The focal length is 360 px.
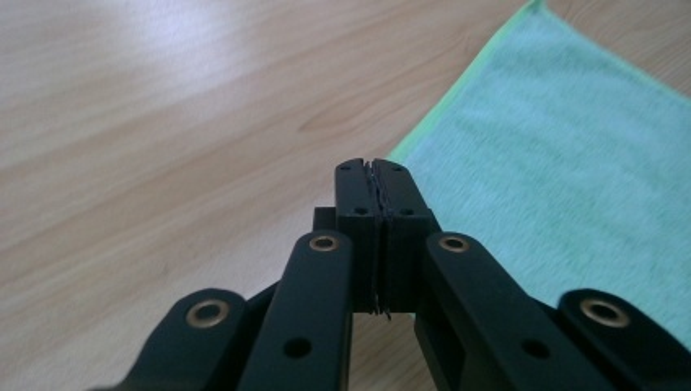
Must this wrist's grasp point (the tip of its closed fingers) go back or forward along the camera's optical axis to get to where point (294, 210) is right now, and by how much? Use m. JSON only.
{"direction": "forward", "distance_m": 0.038}

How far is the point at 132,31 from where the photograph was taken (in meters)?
0.19

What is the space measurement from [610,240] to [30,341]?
0.23 metres

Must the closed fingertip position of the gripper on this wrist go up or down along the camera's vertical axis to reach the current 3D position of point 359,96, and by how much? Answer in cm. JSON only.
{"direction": "up", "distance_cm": 5.5}

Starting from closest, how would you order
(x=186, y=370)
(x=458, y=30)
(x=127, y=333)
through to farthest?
(x=186, y=370) → (x=127, y=333) → (x=458, y=30)

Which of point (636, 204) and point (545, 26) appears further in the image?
point (545, 26)

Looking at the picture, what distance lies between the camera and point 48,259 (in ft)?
0.42

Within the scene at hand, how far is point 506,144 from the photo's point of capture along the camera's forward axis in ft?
0.61

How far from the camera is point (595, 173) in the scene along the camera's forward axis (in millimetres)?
185

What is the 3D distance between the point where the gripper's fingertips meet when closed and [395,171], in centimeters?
1.6

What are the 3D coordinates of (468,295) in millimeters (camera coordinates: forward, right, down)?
(63, 22, 18)

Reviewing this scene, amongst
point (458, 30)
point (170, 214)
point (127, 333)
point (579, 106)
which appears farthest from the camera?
point (458, 30)

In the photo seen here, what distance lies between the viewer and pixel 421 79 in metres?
0.20

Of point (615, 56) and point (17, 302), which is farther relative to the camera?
point (615, 56)

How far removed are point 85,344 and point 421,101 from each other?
18.0 centimetres

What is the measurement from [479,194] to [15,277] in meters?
0.19

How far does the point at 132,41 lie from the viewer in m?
0.19

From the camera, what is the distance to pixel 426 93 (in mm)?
199

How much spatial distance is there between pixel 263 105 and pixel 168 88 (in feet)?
0.15

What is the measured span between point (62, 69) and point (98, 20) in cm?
4.0

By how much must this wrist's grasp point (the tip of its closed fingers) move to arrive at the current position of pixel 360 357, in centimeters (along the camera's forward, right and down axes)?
(1.3, -0.4, 5.5)

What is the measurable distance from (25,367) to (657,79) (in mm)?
361

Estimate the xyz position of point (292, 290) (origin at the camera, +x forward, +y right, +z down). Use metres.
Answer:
(0.064, -0.010, 0.017)

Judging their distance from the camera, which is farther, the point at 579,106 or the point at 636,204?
the point at 579,106

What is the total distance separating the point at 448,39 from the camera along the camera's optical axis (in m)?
0.23

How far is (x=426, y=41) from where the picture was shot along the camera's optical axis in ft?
0.73

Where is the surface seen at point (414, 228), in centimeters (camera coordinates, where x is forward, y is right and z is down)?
(8.7, 1.7, 0.8)
